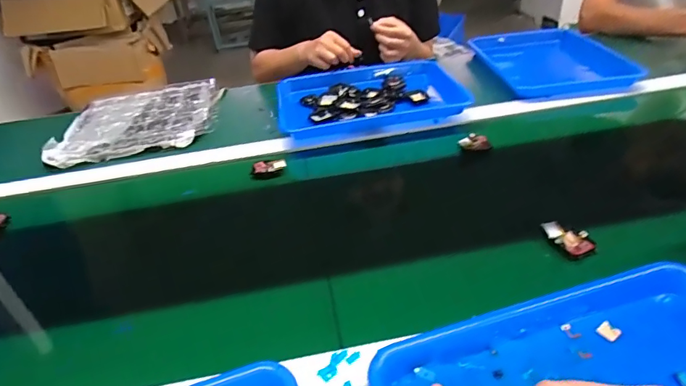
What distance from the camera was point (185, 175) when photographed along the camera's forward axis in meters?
0.68

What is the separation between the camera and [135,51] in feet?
5.82

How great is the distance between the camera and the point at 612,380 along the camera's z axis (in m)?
0.36

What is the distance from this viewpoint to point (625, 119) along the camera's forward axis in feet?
4.14

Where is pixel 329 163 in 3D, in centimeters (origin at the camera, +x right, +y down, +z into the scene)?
(-2.2, -4.7, 70.5)

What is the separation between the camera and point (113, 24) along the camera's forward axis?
1.68 meters

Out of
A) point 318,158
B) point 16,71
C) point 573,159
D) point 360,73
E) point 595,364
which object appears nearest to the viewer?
point 595,364

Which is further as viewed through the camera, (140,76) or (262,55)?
(140,76)

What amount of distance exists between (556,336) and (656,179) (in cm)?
119.5

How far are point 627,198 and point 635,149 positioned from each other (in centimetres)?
15.6

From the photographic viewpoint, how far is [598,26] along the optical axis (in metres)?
1.01

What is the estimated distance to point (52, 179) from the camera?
716 mm

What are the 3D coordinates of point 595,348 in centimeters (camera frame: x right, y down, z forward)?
(22.3, 13.7, 38.6)

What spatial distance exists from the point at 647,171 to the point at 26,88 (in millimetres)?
2154

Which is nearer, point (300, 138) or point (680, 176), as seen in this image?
point (300, 138)

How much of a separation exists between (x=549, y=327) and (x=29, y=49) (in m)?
1.94

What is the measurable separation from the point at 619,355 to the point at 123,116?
862 mm

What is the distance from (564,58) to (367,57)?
0.45 meters

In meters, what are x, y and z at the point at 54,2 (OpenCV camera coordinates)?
(-1.059, -0.699, 1.604)

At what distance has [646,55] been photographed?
0.95 meters

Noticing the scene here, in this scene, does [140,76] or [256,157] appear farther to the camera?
[140,76]

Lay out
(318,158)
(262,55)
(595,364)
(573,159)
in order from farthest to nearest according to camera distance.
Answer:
1. (573,159)
2. (262,55)
3. (318,158)
4. (595,364)

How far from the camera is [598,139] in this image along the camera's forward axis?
1.14 metres
